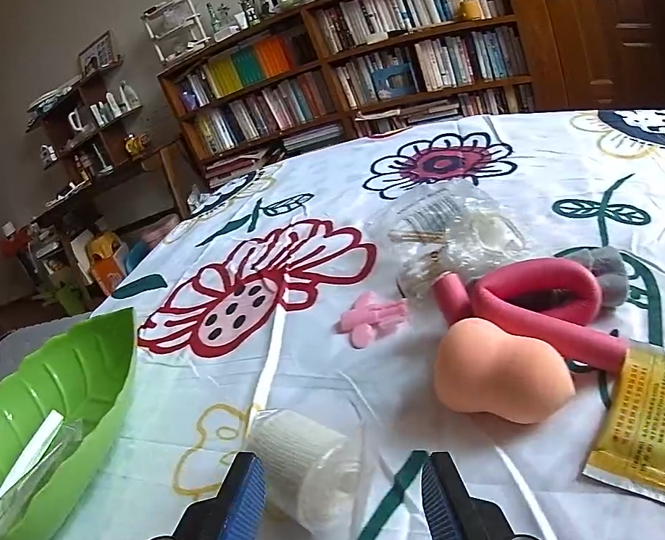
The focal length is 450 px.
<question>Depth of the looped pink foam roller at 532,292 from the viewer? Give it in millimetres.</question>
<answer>188 millimetres</answer>
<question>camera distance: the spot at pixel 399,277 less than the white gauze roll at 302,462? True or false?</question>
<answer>False</answer>
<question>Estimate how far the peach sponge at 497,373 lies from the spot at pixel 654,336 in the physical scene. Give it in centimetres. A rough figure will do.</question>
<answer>9 centimetres</answer>
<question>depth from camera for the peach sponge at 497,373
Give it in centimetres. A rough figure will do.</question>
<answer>15 centimetres</answer>
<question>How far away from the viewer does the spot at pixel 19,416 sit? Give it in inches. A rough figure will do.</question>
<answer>11 inches</answer>
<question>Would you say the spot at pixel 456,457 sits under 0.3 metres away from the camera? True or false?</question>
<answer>True</answer>
